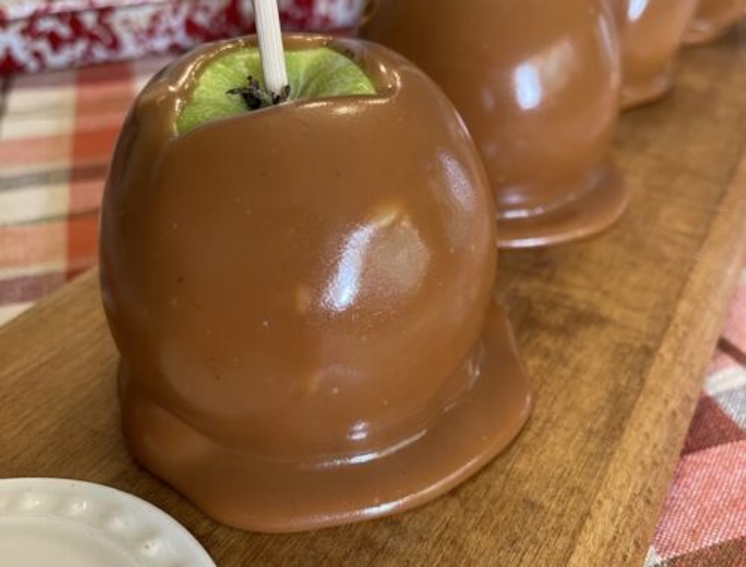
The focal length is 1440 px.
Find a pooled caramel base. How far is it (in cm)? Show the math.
Pixel: (340, 478)
Edge pixels: (152, 472), (522, 424)
Size in the image = √((522 - 152)² + (472 - 424)²) = 373 px
Real size ≈ 7.6 cm
Depth = focal length · real size / size in the image = 1440 · 7.6 / 373 = 29.3 cm
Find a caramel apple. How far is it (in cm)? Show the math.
Pixel: (303, 291)
Edge pixels: (240, 41), (361, 519)
Size in the image = √((361 - 240)² + (519 - 41)²) = 493 px
Real size ≈ 9.6 cm
Depth = focal length · real size / size in the image = 1440 · 9.6 / 493 = 28.0 cm
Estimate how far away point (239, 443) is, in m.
0.29
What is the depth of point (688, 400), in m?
0.32
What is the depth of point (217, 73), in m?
0.29
